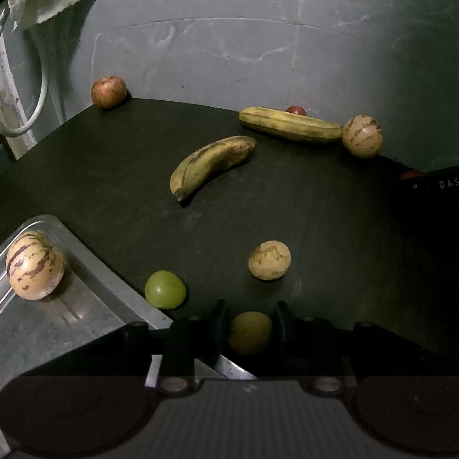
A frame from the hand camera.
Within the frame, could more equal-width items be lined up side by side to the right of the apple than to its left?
Yes
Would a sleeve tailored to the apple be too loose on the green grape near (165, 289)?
Yes
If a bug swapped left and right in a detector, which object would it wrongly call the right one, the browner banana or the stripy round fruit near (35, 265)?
The stripy round fruit
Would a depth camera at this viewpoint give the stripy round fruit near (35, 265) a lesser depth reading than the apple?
Yes
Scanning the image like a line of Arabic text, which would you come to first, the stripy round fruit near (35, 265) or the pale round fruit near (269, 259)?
The pale round fruit
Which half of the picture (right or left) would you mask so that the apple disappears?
Left
